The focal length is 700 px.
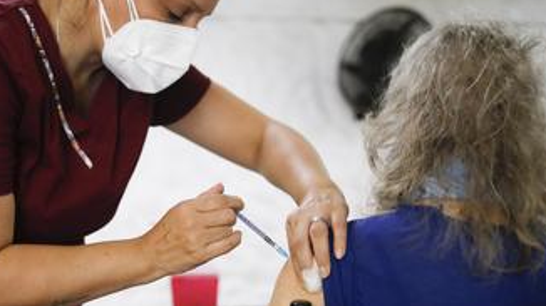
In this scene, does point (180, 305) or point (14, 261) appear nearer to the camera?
point (14, 261)

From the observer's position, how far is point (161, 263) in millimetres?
1000

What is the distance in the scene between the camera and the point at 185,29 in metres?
1.21

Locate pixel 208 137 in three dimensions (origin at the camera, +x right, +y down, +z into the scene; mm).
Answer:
(-143, -33, 1538)

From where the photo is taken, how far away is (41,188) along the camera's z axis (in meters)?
1.10

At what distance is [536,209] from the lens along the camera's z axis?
1164 millimetres

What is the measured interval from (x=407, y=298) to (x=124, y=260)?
1.40 feet

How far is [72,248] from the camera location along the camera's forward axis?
3.24 ft

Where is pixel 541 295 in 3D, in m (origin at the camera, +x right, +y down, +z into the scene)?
(0.42, 0.23, 1.13)

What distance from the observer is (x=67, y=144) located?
1.13 metres

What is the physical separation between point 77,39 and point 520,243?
798 millimetres

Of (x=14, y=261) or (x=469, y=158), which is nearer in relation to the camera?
(x=14, y=261)

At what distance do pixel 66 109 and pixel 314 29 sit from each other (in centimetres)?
263

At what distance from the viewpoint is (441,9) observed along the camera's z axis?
12.2ft

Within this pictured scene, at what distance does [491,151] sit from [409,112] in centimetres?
15

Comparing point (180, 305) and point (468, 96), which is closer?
point (468, 96)

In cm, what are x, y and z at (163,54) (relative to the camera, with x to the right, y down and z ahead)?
(-19, -17, 121)

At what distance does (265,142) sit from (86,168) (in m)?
0.48

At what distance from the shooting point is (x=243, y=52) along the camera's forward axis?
142 inches

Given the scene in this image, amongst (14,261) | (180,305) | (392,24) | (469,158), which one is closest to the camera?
(14,261)

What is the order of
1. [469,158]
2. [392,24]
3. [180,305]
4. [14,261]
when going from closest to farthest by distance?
[14,261] < [469,158] < [180,305] < [392,24]

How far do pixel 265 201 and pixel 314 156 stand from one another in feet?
7.05

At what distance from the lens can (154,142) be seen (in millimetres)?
3537
